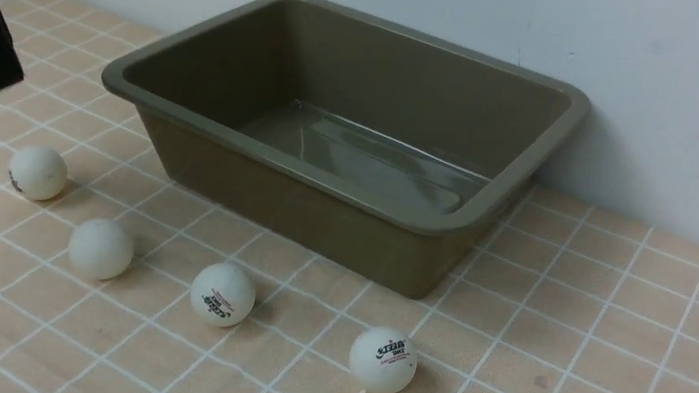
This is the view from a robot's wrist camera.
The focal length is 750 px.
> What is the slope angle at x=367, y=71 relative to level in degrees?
81
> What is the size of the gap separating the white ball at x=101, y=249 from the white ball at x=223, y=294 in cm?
6
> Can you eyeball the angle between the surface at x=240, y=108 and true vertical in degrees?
13
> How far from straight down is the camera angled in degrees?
55
